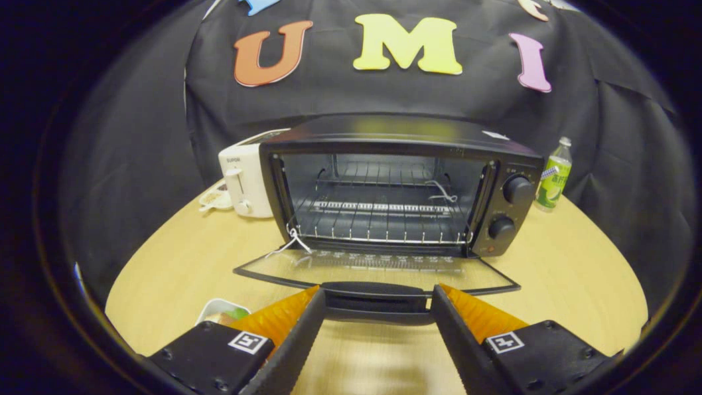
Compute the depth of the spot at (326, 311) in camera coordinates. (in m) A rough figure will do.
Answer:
around 0.14m
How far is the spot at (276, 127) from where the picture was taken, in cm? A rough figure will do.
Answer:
around 66cm
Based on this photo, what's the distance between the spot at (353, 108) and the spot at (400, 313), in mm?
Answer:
around 630mm
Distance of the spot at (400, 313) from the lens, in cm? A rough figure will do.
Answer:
around 13cm
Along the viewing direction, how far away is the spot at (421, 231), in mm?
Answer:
around 299mm
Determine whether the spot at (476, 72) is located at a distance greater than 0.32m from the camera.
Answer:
yes
